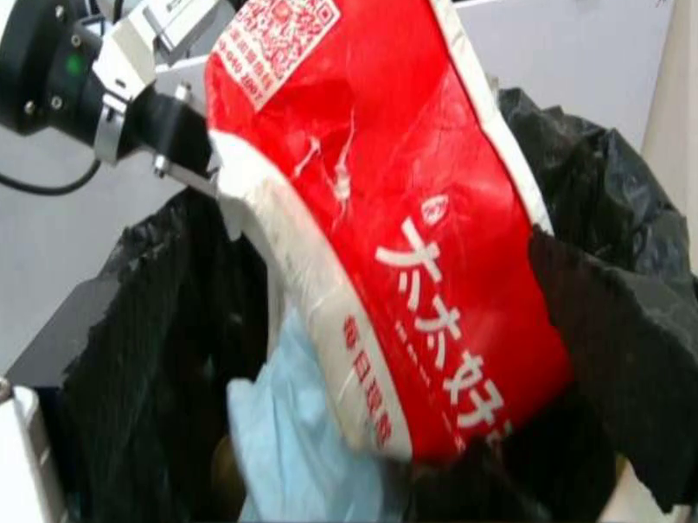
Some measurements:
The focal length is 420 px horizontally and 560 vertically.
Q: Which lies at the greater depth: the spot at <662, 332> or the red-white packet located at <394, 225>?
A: The red-white packet located at <394, 225>
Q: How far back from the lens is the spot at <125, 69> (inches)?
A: 9.6 inches
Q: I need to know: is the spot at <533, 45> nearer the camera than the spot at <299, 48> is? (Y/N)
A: N
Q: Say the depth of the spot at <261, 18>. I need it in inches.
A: 6.0 inches
